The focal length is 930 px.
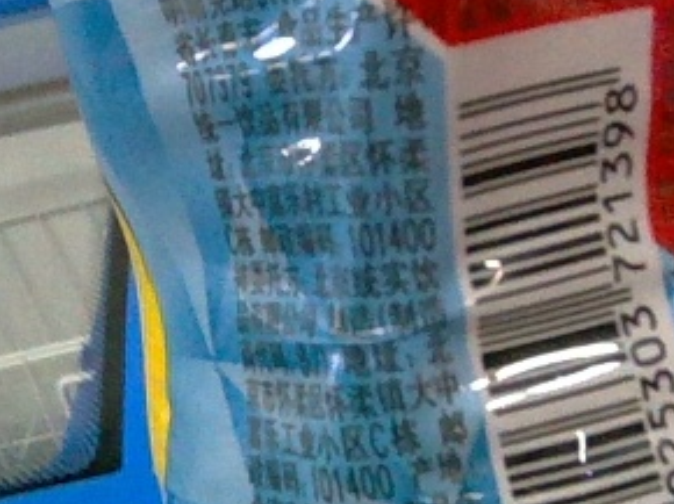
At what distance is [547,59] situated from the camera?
0.198 ft

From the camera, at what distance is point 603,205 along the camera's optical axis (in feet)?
0.205

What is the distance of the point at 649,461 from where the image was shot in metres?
0.062

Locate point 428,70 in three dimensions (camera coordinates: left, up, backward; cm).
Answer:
(-0.6, 1.2, -6.0)

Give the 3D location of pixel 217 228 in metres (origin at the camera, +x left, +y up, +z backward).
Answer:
(0.008, 0.002, -0.066)

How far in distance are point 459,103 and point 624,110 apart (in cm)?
1.2

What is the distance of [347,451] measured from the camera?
0.205 feet

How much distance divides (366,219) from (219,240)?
0.036ft

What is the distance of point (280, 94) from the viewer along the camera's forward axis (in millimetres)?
62

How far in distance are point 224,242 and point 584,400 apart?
0.089 ft

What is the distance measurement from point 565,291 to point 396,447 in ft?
0.051

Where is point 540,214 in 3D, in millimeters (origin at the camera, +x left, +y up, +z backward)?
(-14, 3, -62)

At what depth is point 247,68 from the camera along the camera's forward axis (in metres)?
0.063

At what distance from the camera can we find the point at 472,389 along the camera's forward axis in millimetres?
62

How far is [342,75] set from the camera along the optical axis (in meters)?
0.061

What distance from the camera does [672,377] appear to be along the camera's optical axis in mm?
63
